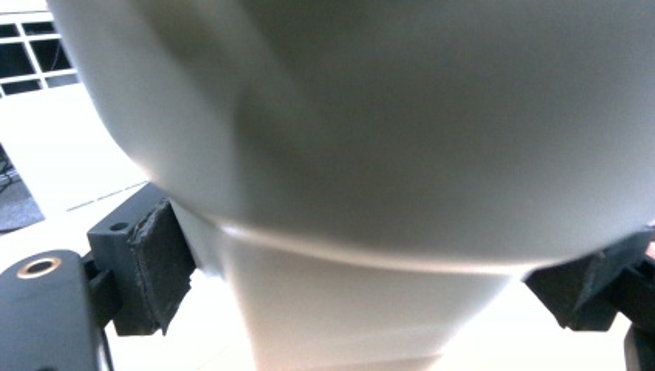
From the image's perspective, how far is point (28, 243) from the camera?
0.390 metres

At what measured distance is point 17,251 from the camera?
38.0cm
